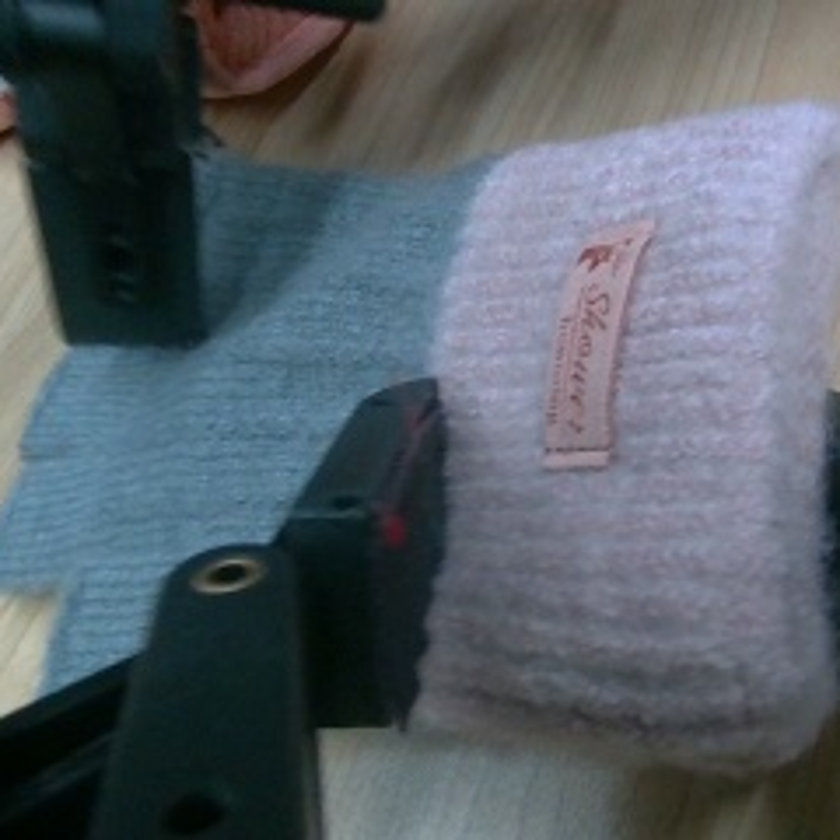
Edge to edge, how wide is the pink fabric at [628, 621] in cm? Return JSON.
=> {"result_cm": 4.5}
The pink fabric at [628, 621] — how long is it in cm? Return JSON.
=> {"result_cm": 7.7}
